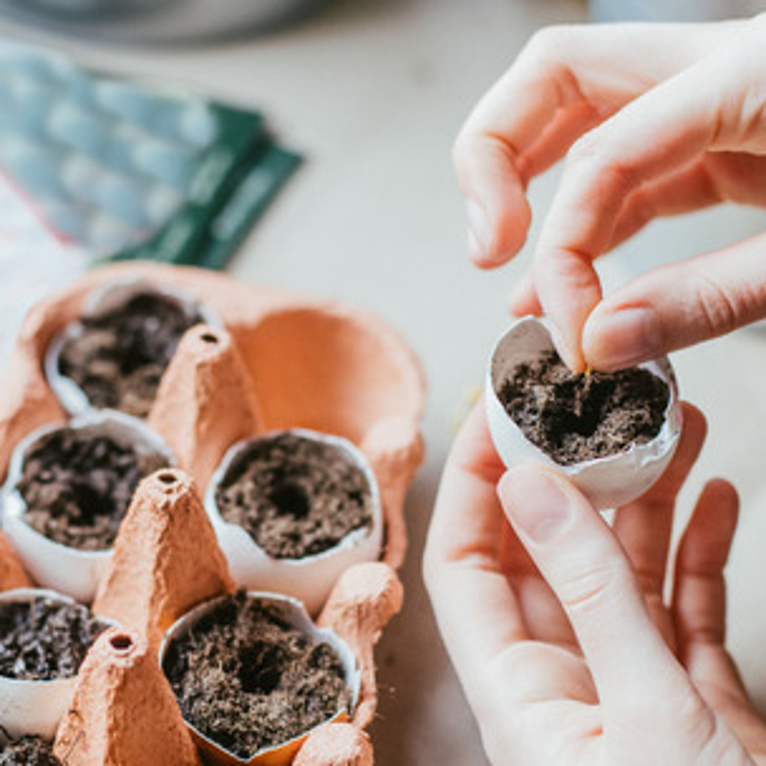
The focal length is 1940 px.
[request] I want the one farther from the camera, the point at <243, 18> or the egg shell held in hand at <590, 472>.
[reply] the point at <243, 18>
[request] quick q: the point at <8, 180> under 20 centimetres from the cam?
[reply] no
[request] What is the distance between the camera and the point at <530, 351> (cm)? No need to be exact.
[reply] 41 centimetres
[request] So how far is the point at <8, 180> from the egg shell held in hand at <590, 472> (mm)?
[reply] 244 millimetres
